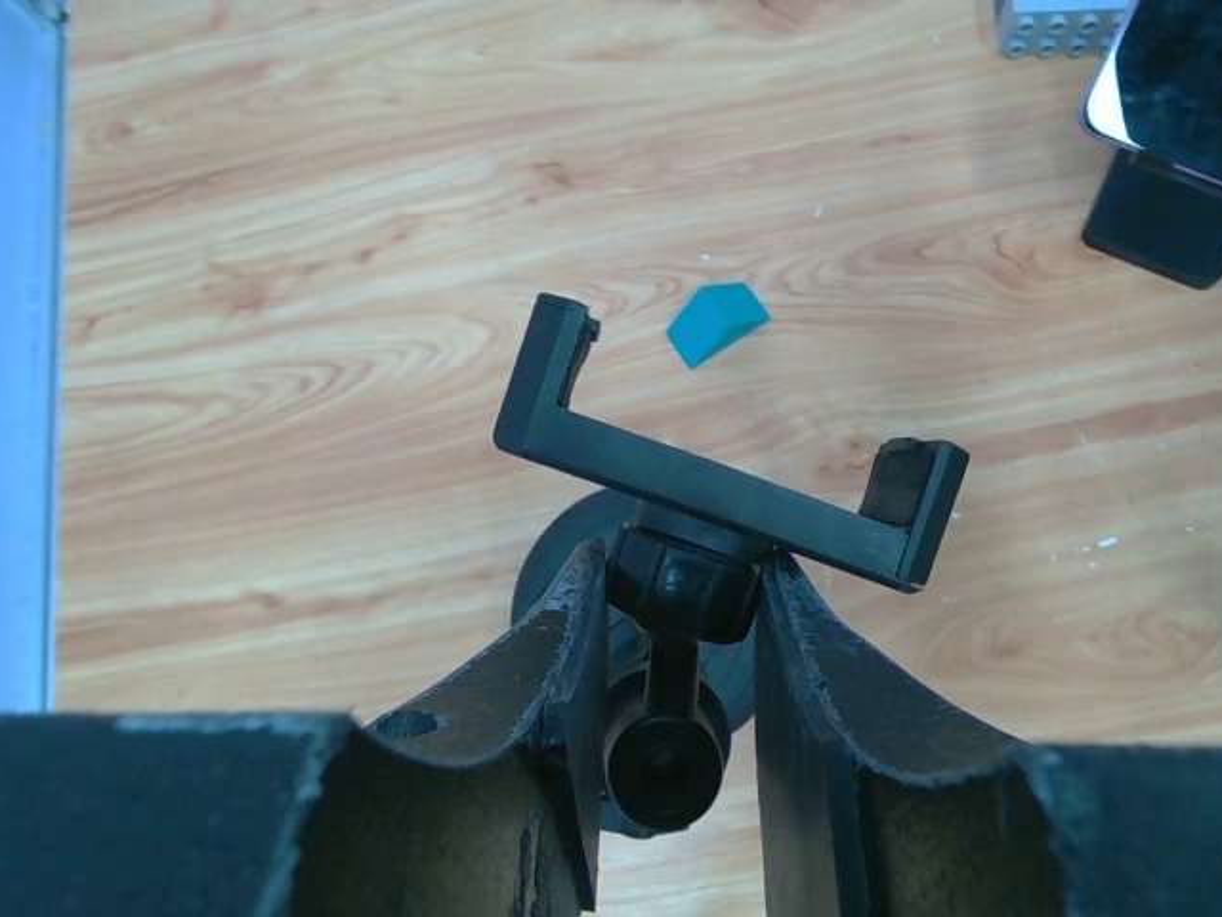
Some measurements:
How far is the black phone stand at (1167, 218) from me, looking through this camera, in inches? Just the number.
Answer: 16.2
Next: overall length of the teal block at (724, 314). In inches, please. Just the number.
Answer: 1.9
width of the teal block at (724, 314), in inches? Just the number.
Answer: 1.2
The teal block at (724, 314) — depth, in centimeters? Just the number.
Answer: 40.7
